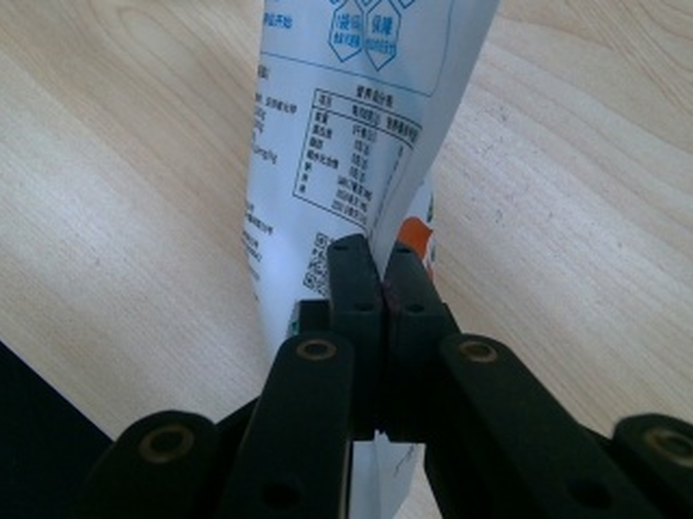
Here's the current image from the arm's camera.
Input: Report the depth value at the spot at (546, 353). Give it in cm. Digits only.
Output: 20.5
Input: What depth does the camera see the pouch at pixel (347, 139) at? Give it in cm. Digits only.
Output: 11.0
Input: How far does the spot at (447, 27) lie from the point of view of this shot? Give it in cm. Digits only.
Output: 8.6
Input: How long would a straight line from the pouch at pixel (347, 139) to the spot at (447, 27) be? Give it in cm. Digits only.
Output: 3.3
